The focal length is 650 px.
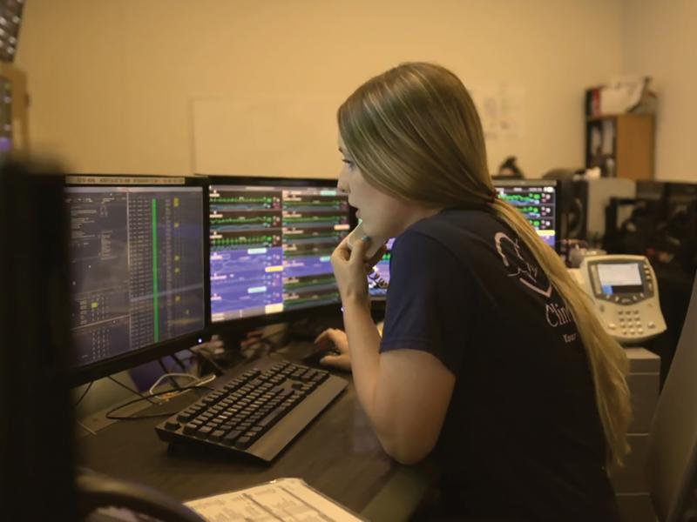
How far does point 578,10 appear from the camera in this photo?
14.5 ft

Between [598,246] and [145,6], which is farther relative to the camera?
[145,6]

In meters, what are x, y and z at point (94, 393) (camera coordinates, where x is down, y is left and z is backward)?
(0.26, 0.50, -1.30)

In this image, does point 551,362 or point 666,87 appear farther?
point 666,87

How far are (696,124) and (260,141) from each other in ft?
8.66

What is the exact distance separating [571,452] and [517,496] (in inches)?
4.7

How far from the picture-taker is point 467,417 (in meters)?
1.00

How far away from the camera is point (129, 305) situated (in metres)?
1.21

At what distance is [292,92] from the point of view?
4.16m

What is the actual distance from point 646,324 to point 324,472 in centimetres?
133

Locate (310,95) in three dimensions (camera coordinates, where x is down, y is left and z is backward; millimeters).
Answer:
(-1064, 243, -4180)

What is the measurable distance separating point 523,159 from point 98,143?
2.77 m

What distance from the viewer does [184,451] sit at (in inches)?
42.3

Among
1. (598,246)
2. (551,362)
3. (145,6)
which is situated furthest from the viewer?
(145,6)

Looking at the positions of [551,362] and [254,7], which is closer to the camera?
[551,362]

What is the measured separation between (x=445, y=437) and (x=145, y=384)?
758 millimetres

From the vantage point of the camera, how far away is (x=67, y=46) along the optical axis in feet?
12.7

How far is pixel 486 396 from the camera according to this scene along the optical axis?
1.00 m

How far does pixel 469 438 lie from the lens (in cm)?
100

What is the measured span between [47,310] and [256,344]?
4.97 ft

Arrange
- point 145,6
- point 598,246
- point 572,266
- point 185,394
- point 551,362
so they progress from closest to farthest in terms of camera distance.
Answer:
1. point 551,362
2. point 185,394
3. point 572,266
4. point 598,246
5. point 145,6

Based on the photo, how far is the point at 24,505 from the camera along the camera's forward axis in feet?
1.04

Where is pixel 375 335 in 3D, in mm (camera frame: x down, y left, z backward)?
(128, -47, -1117)
